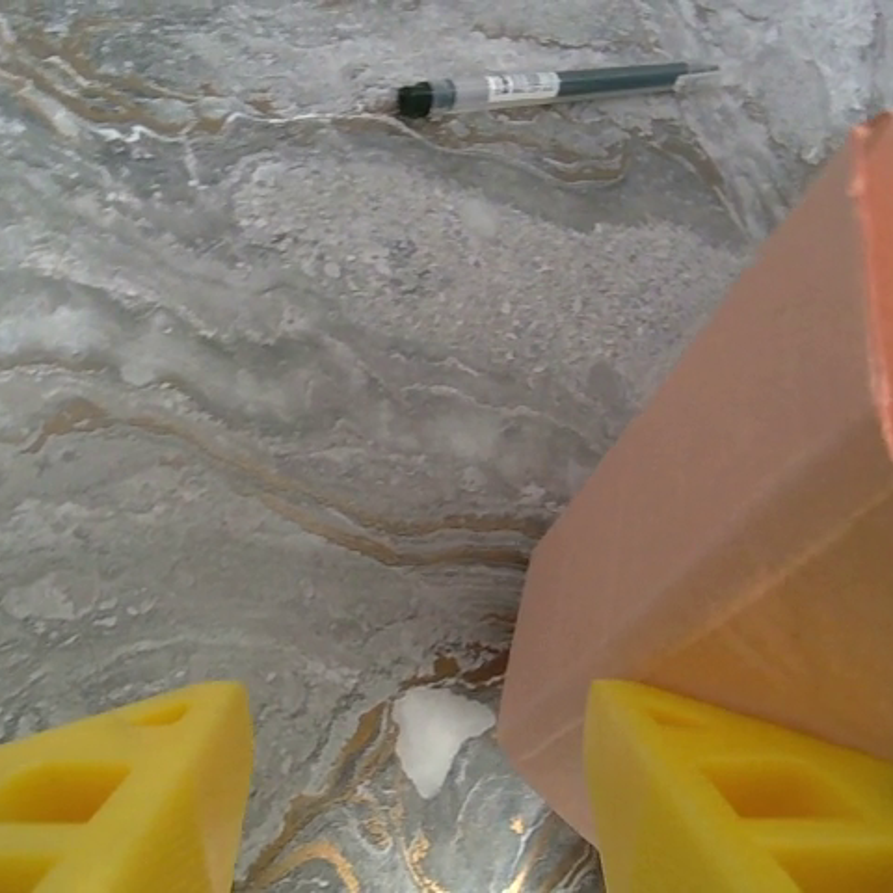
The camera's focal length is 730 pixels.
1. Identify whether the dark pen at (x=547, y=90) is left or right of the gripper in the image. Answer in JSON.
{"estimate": "right"}
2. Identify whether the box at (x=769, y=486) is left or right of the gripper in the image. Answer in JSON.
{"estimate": "right"}
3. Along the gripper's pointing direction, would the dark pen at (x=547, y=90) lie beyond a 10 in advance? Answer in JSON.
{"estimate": false}
